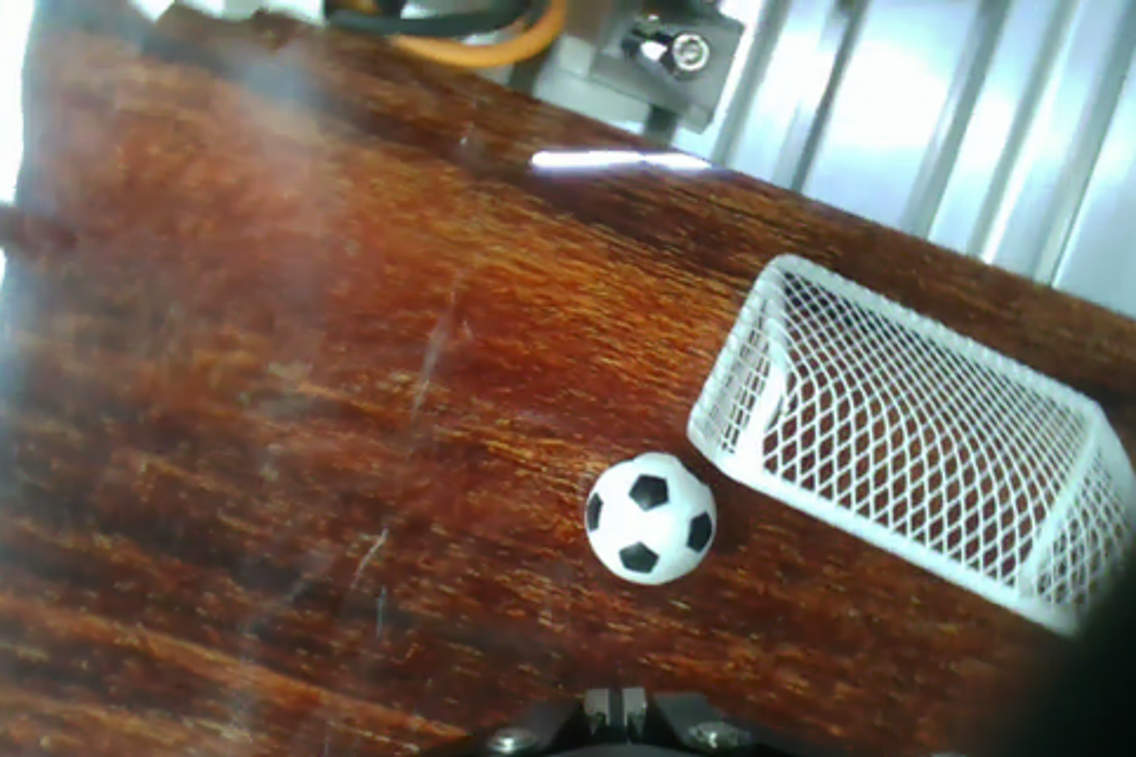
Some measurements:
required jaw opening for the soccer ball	3 centimeters.
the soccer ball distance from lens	27 centimeters.
